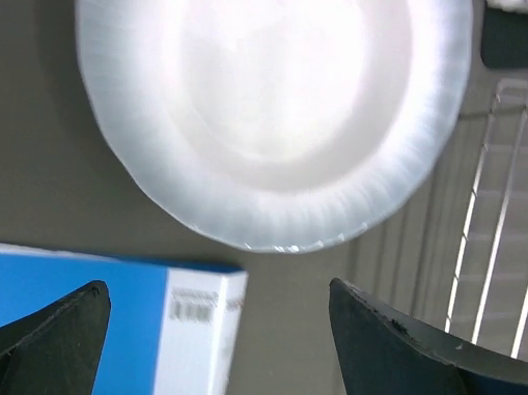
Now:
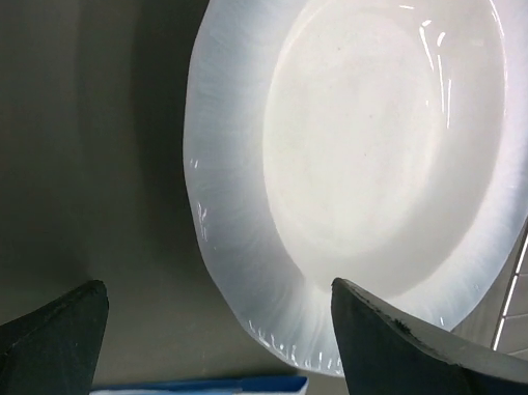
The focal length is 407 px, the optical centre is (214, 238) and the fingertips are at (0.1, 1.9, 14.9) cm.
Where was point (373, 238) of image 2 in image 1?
[299, 146]
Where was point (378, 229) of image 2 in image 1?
[303, 140]
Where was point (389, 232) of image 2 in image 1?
[317, 141]
